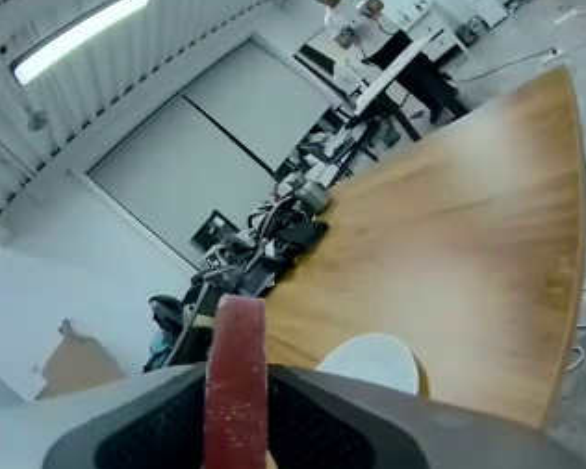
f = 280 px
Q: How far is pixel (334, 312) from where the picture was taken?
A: Depth: 0.43 meters.
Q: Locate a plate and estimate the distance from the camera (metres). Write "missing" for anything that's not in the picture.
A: (368, 364), 0.30 meters
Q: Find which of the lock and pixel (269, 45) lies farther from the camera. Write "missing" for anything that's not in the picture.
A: missing
